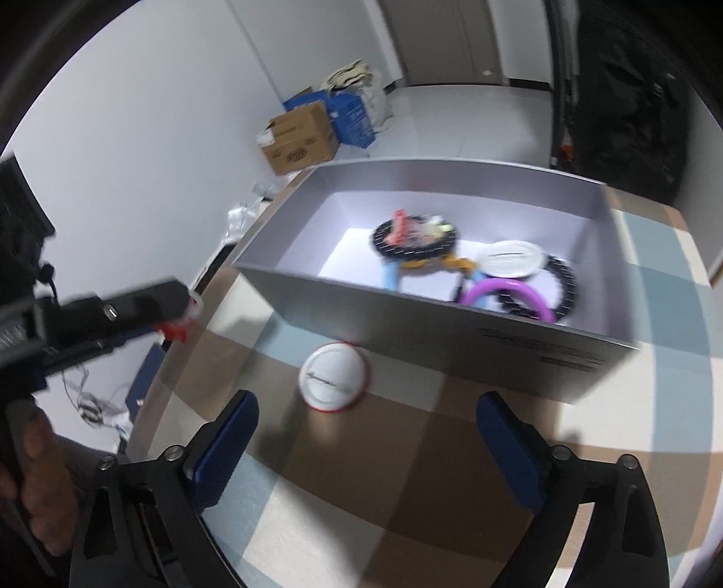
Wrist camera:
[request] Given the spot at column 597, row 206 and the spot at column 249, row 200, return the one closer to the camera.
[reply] the spot at column 597, row 206
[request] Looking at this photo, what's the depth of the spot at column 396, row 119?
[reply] 1.340 m
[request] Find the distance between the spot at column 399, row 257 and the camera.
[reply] 0.148 m
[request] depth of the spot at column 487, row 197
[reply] 0.141 m
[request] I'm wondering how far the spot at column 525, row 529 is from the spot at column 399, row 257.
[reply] 0.153 m
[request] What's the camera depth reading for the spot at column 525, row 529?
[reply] 0.081 m
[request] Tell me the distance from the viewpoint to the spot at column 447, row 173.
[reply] 0.140 m
